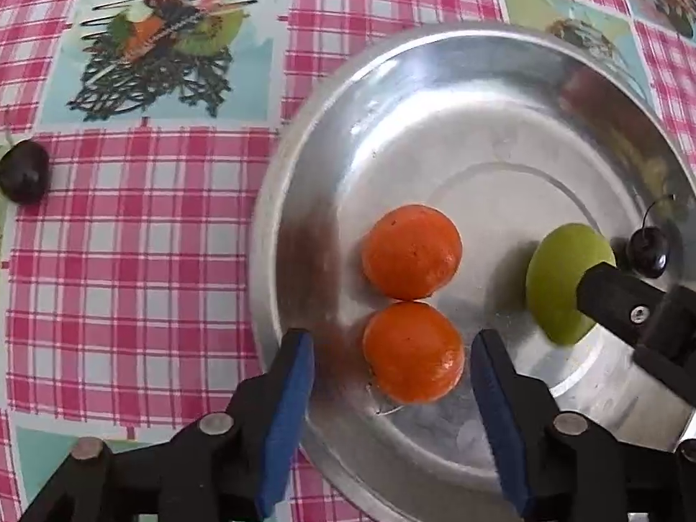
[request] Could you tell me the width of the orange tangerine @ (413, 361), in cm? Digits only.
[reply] 3.4
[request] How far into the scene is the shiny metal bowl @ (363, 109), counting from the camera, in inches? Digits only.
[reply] 6.9
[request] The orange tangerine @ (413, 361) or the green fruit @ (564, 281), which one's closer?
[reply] orange tangerine
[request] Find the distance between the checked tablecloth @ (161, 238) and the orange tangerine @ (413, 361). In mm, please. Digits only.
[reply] 109
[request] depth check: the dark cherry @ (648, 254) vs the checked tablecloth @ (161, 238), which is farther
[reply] dark cherry
